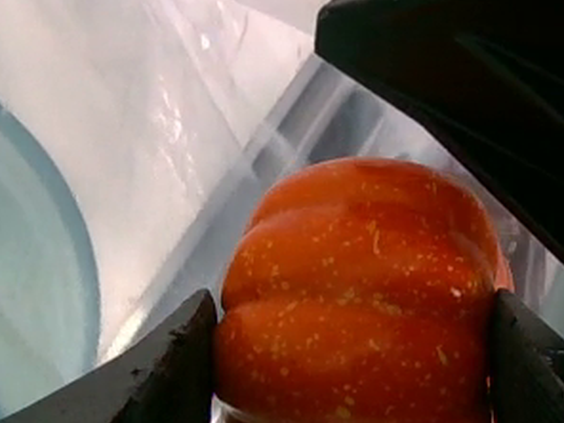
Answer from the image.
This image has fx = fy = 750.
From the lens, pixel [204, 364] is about 5in away.
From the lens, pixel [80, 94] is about 13in away.
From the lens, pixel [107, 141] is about 13in away.
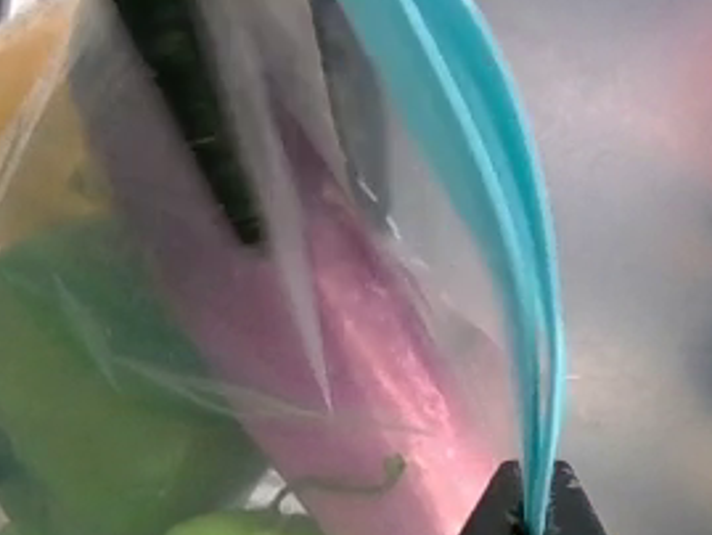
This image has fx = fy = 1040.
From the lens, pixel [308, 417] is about 7in away.
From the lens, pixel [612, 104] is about 22in away.
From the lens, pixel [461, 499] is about 7in away.
